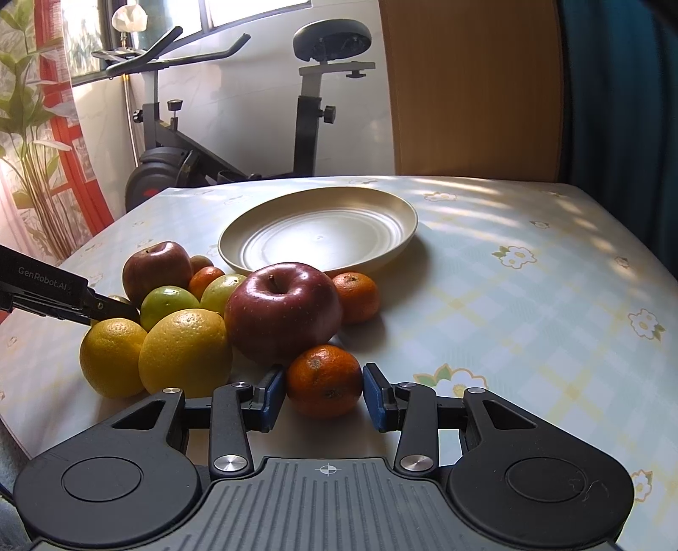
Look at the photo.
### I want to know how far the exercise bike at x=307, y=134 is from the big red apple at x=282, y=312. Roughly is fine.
32 in

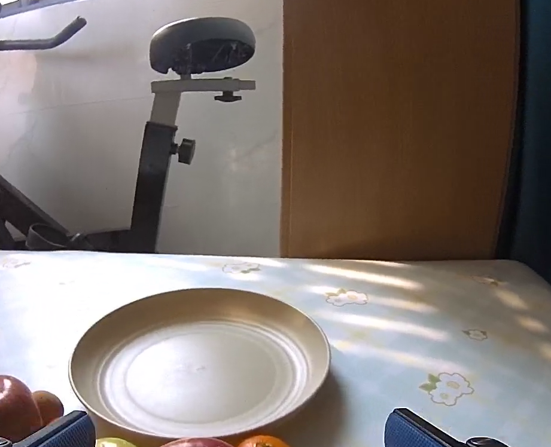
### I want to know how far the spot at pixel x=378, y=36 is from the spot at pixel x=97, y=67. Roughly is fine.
34 in

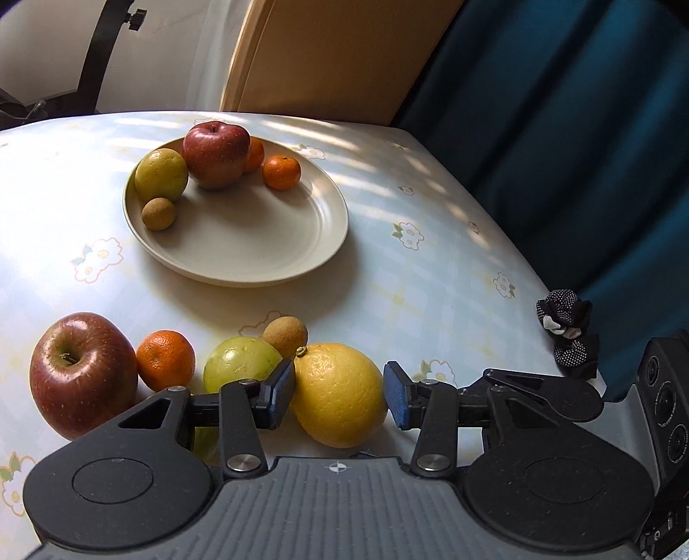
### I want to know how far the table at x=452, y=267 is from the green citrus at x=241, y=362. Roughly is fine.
11 in

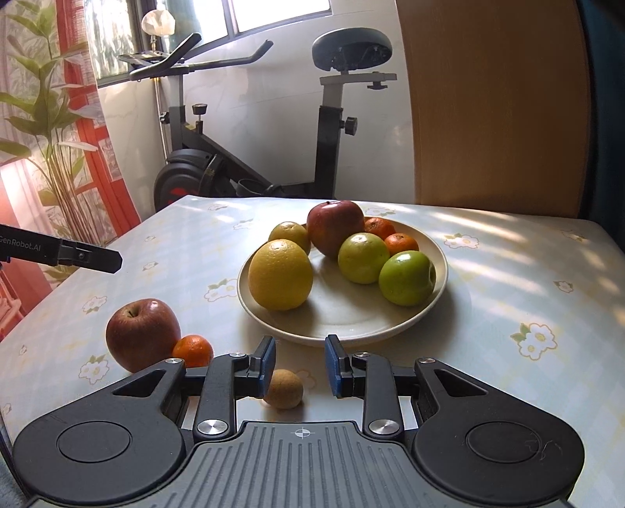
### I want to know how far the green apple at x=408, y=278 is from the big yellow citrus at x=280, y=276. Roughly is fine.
4 in

